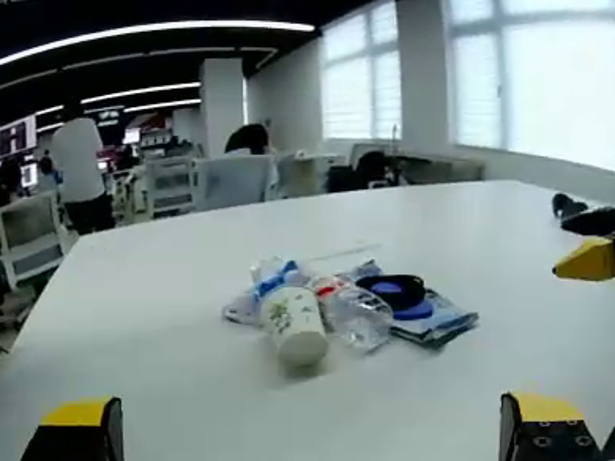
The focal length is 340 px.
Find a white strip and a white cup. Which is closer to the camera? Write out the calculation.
White strip: at (175, 24), depth ≈ 314.7 cm
White cup: at (290, 313), depth ≈ 35.2 cm
Depths: 35.2 < 314.7
Closer to the camera: white cup
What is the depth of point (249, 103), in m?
6.900
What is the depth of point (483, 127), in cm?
240.5
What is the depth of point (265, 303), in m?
0.388
